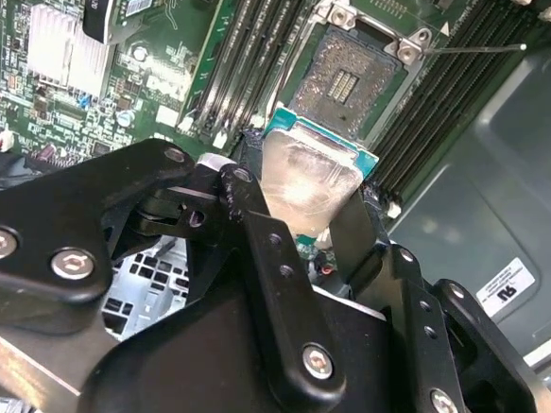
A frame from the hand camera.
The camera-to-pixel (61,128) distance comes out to 26 cm.
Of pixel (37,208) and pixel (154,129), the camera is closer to pixel (37,208).
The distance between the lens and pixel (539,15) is 20 cm.
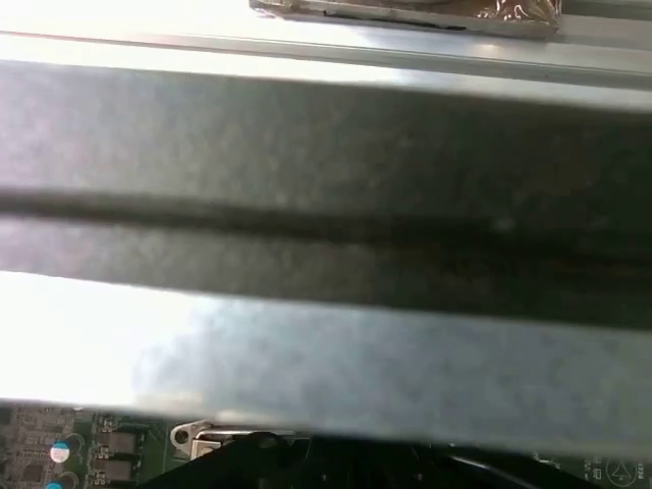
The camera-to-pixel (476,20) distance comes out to 20 cm.
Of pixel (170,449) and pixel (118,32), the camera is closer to pixel (170,449).
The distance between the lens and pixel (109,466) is 16 cm.
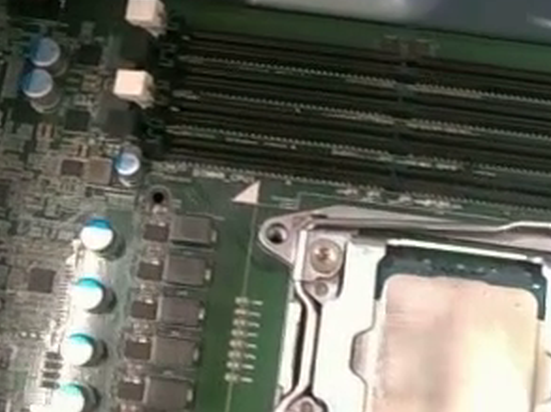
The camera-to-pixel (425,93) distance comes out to 20 cm.
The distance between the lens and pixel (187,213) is 19 cm.
